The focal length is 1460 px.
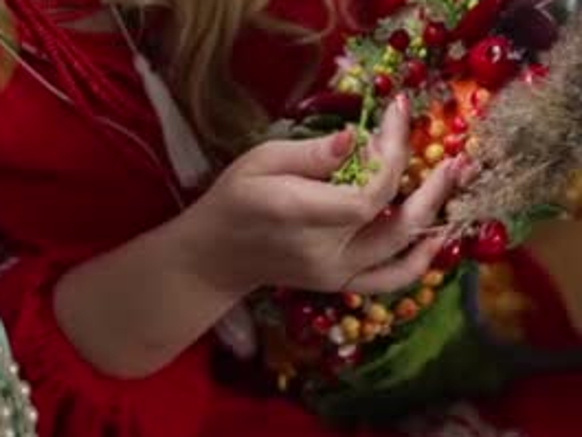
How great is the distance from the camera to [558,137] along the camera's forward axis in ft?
2.01

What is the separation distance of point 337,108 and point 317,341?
4.8 inches

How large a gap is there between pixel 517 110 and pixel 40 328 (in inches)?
11.2

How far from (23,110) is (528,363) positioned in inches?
13.1

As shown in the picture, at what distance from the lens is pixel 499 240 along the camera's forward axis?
2.15 feet

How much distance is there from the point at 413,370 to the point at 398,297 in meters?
0.08

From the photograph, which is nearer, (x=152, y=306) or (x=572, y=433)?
(x=152, y=306)

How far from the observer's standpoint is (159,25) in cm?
79

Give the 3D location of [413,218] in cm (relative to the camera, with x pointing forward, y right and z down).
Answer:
(64, 5, 0)

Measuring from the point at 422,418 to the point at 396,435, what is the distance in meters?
0.02

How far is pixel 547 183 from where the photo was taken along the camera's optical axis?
63cm

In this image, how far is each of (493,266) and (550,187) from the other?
279mm

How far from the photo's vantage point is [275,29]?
81 cm

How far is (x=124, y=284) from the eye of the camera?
73 centimetres

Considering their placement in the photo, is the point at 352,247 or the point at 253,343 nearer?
the point at 352,247

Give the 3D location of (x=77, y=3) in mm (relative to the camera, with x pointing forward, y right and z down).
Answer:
(774, -111, -113)

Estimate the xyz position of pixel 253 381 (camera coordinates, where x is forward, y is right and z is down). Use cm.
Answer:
(85, -2, 9)

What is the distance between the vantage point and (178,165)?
78 centimetres

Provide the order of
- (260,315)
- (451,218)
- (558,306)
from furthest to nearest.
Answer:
1. (558,306)
2. (260,315)
3. (451,218)

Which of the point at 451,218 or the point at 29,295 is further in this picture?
the point at 29,295

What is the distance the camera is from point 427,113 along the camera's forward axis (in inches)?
26.0

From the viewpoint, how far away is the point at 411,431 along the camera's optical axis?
866 mm

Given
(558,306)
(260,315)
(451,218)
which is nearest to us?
(451,218)
